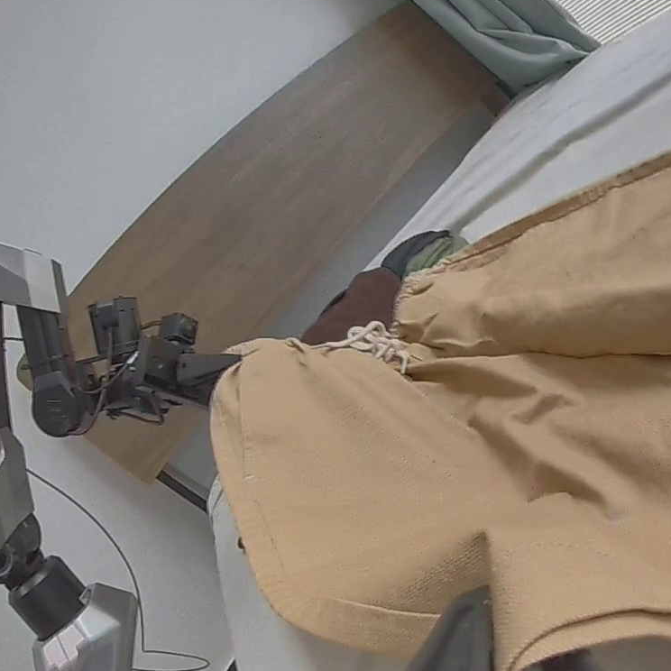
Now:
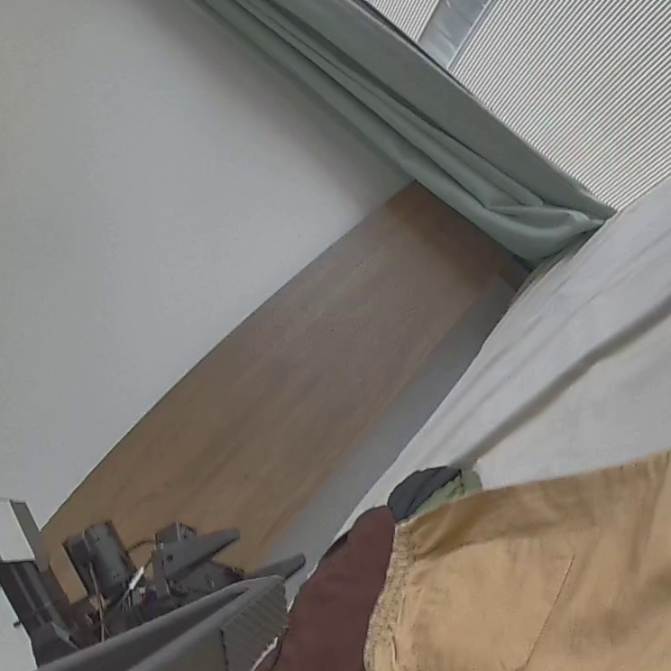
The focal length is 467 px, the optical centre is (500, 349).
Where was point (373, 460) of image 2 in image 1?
[360, 252]
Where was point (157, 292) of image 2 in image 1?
[153, 98]
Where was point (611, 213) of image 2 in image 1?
[595, 46]
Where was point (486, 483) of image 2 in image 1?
[469, 241]
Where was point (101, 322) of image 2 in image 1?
[99, 128]
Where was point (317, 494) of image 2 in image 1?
[306, 283]
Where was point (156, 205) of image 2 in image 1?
[150, 16]
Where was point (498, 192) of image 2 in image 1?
[489, 15]
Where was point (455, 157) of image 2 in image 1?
out of view
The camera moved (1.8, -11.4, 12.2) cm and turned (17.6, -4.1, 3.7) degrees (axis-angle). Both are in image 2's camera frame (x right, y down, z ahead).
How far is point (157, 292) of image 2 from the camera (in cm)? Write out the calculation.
Match in image 1: (153, 98)
Lens distortion: too large to triangulate
Depth ≈ 95.7 cm
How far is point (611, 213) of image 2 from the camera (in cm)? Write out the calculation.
Match in image 1: (595, 46)
Lens distortion: too large to triangulate
Depth ≈ 120.6 cm
